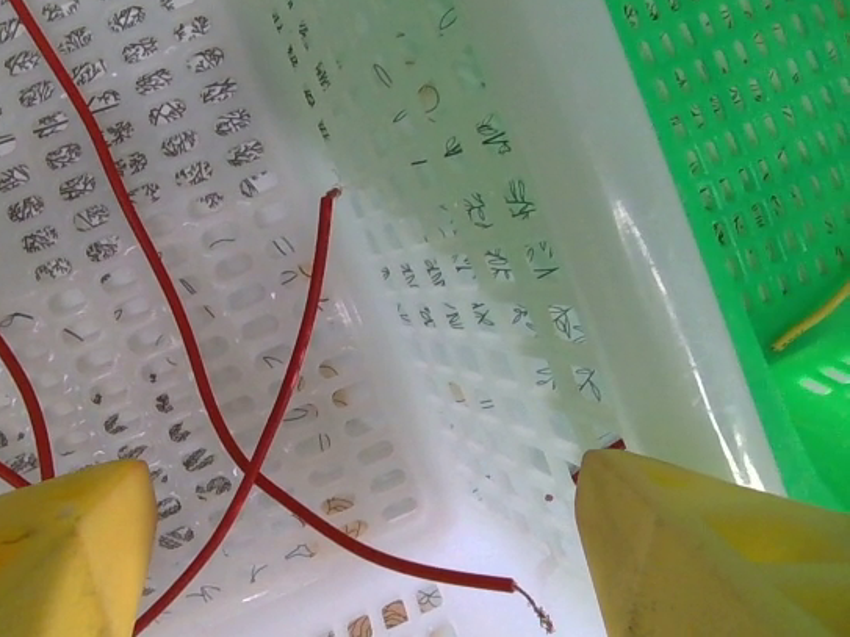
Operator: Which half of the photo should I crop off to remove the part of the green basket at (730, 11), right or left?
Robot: Right
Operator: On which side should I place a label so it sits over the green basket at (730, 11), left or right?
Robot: Right
